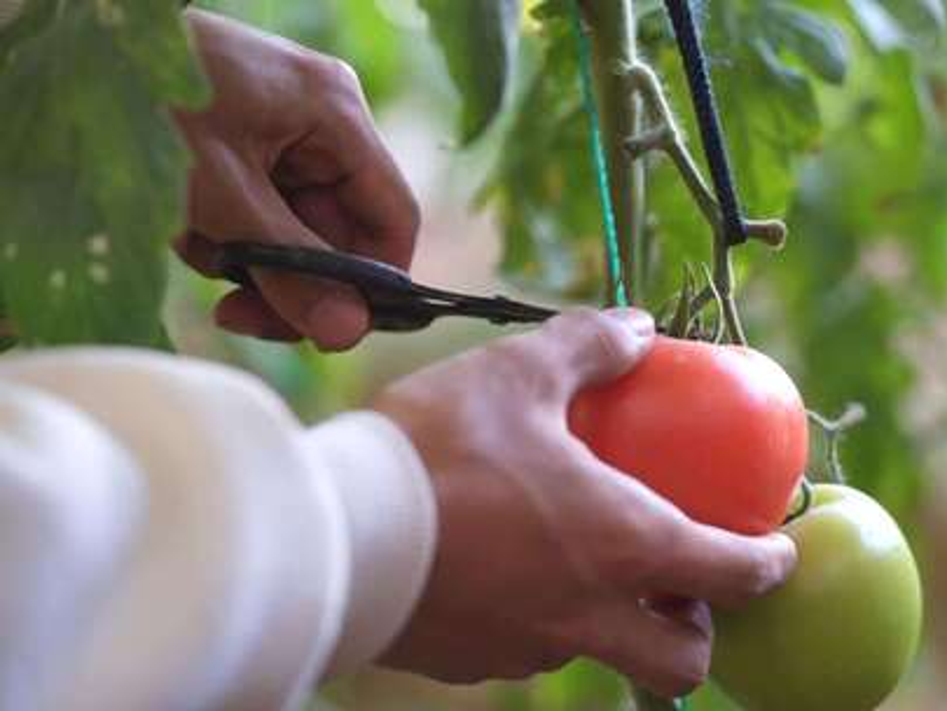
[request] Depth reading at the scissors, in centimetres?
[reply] 79.5
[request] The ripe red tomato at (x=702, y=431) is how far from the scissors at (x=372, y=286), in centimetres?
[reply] 13.0
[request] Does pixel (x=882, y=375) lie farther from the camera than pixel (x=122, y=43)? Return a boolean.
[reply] true
